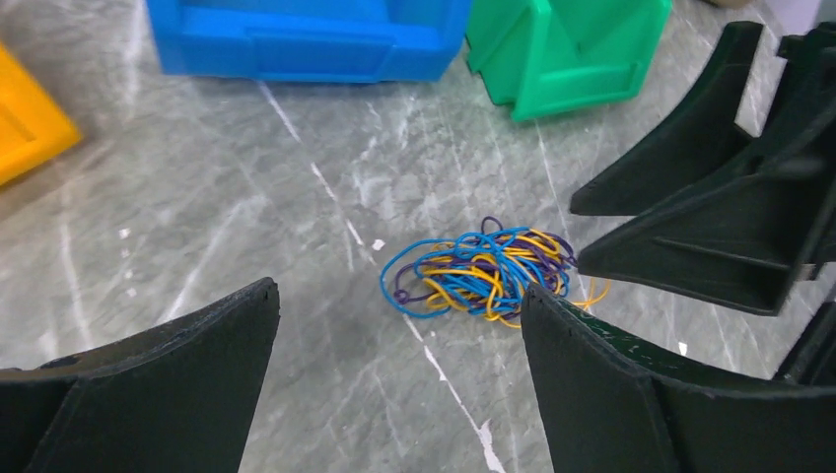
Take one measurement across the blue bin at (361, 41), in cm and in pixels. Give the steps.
True span ≈ 15.0 cm
Edges: (156, 41), (462, 41)
Apparent span = 462 - 156 = 306 px
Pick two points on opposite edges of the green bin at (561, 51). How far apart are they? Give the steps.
True span ≈ 13.3 cm
Edges: (468, 60), (651, 60)
Apparent span = 651 - 468 = 183 px
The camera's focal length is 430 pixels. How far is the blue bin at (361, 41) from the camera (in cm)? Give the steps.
Depth = focal length * true span / apparent span = 430 * 15.0 / 306 = 21.1 cm
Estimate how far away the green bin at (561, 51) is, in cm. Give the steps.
Depth = focal length * true span / apparent span = 430 * 13.3 / 183 = 31.3 cm
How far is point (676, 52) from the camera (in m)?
0.41
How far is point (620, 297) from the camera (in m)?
0.31
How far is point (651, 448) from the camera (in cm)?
6.6
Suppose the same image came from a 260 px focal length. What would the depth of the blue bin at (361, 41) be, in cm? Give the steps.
Depth = focal length * true span / apparent span = 260 * 15.0 / 306 = 12.7 cm
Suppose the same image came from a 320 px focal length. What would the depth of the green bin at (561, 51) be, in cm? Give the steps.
Depth = focal length * true span / apparent span = 320 * 13.3 / 183 = 23.3 cm
